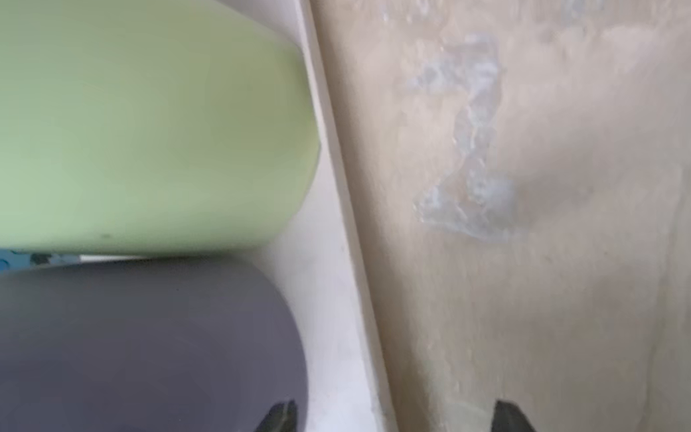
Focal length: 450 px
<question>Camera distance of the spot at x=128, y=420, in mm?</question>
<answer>It's roughly 111 mm from the lens.</answer>
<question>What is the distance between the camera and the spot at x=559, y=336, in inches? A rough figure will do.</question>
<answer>I'd estimate 5 in.</answer>
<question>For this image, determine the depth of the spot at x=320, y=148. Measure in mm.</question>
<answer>The camera is 161 mm from the spot at x=320, y=148.</answer>
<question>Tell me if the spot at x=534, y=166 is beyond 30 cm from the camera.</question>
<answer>No.</answer>
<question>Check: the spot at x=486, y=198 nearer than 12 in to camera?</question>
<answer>Yes.</answer>
